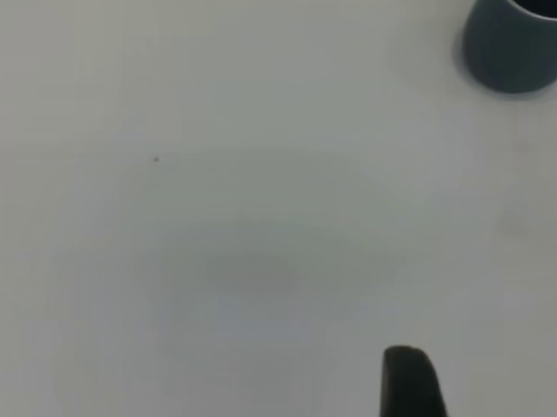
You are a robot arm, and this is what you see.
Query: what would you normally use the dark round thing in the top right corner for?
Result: it looks like a cup, which is normally used for holding drinks.
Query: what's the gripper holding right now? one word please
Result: nothing
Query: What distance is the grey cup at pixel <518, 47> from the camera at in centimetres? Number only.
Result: 53.9
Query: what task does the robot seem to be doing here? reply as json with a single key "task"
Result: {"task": "unclear, maybe reaching for something on the table"}
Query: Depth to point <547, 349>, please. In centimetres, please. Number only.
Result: 49.1
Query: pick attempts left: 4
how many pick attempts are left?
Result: there are 4 pick attempts left.
